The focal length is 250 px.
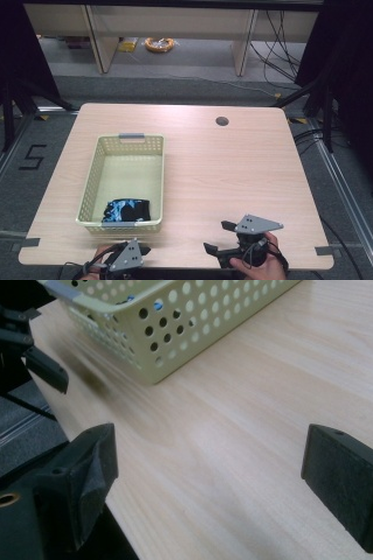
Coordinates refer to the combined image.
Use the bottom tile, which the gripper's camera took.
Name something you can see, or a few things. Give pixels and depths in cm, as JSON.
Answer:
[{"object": "basket", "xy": [173, 315], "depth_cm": 21.9}]

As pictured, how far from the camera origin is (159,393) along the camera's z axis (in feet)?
0.783

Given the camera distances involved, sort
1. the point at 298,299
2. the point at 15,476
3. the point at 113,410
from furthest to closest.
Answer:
the point at 15,476 → the point at 298,299 → the point at 113,410

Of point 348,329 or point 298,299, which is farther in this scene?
point 298,299

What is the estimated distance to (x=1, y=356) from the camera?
19.9cm

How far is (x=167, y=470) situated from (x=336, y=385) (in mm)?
148

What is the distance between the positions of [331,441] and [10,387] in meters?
1.755

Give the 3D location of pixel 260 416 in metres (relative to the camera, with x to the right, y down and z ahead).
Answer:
(0.057, -0.002, 0.197)

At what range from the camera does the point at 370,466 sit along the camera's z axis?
6.7cm

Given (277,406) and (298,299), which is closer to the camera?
(277,406)

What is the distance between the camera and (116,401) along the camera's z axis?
9.65 inches

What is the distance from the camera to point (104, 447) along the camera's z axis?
87 mm

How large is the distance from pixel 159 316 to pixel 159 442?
10.1 centimetres

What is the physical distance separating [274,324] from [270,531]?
210 millimetres

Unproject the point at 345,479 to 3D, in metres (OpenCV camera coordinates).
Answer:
(0.048, 0.018, 0.076)

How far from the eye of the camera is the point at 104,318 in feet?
0.697

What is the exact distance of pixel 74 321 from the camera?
0.339 meters

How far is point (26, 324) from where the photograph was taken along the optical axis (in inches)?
8.35
